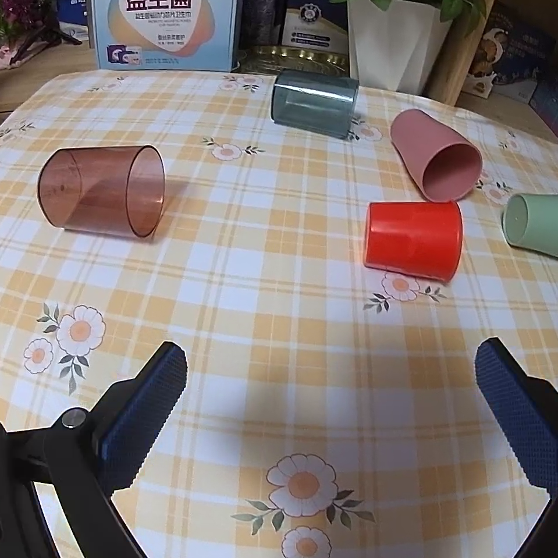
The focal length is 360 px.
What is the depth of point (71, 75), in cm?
44.6
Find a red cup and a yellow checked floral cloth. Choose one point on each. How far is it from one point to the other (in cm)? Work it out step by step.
Red cup: pixel (416, 240), depth ~ 24.9 cm
Yellow checked floral cloth: pixel (332, 458), depth ~ 18.1 cm
Difference in the image plane ~ 14.0 cm
Depth difference = 24.9 - 18.1 = 6.8 cm
Straight-line distance = sqrt(difference in the image plane**2 + depth difference**2) = sqrt(14.0**2 + 6.8**2) = 15.6 cm
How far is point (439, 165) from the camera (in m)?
0.39
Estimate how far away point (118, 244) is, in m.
0.25
